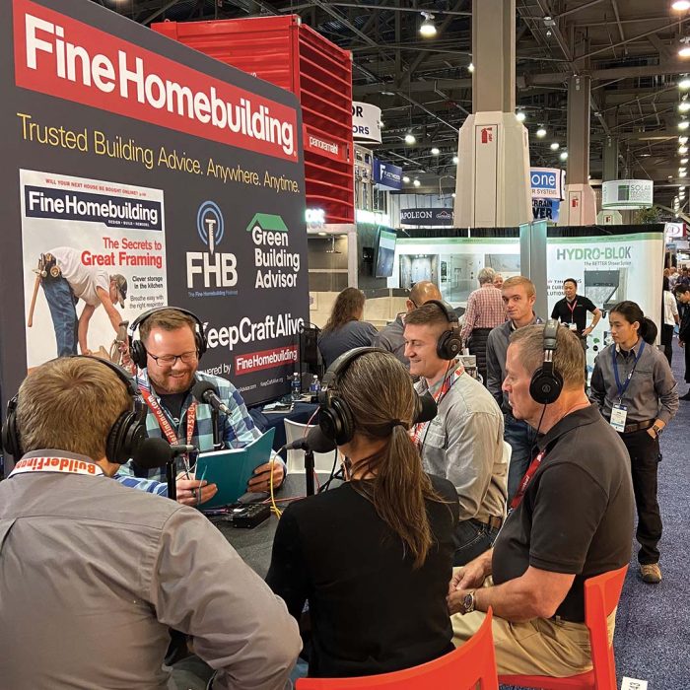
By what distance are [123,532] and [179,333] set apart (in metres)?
1.49

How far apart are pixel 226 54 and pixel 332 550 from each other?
13.3ft

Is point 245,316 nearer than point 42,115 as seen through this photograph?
No

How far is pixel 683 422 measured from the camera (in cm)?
778

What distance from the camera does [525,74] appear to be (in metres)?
16.4

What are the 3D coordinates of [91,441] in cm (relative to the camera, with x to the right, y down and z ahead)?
(-46, 18, 130)

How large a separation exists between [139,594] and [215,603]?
0.12 meters

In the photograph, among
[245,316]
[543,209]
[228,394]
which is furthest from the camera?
[543,209]

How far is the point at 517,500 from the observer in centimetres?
220

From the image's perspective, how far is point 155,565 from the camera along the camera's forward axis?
1.16 m

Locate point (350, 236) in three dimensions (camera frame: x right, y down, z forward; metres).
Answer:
(0.05, -0.96, 6.28)

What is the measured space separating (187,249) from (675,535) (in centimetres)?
338

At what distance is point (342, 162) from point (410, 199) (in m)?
27.2

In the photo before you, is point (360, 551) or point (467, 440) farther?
point (467, 440)

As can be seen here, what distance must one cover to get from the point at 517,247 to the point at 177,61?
5712 mm

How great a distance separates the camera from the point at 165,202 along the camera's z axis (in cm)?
321

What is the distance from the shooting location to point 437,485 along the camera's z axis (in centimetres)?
162

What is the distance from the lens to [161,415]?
8.33ft

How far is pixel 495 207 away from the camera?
910 cm

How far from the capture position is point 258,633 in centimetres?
119

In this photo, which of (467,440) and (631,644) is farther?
(631,644)

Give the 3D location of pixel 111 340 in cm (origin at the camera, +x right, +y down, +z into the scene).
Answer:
(-94, -2, 289)

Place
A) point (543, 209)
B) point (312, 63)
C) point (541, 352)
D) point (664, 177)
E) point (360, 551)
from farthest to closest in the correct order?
point (664, 177), point (543, 209), point (312, 63), point (541, 352), point (360, 551)
